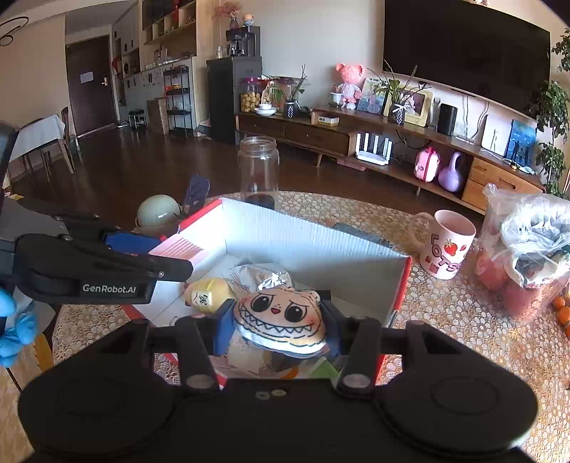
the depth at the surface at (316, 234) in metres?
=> 0.33 m
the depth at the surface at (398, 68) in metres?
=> 1.38 m
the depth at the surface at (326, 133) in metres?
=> 1.75 m
